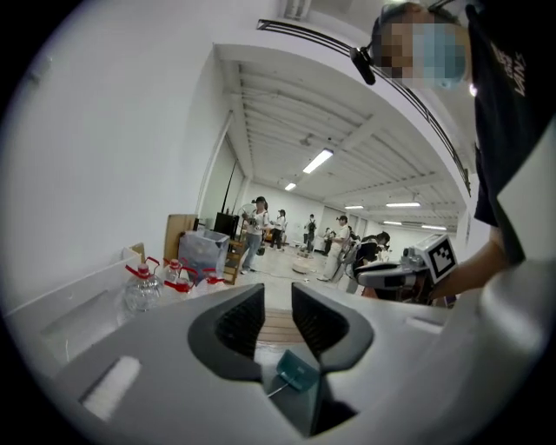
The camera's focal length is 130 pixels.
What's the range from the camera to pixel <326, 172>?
3.49 metres

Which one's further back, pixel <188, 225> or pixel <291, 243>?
Pixel <291, 243>

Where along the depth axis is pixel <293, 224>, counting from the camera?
4.86 metres

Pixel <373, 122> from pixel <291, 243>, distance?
4.19 metres

